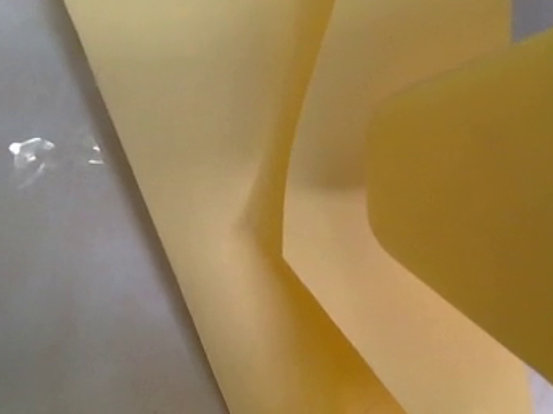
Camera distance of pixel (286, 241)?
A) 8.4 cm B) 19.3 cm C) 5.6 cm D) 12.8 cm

A)

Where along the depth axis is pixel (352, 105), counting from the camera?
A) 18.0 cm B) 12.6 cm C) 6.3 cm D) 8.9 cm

D)

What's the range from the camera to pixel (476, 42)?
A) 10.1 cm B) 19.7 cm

A)

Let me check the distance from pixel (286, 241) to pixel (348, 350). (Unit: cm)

1.9 cm

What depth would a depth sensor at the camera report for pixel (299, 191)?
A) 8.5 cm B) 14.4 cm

A)

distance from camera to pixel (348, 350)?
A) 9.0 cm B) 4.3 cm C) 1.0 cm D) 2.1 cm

A)

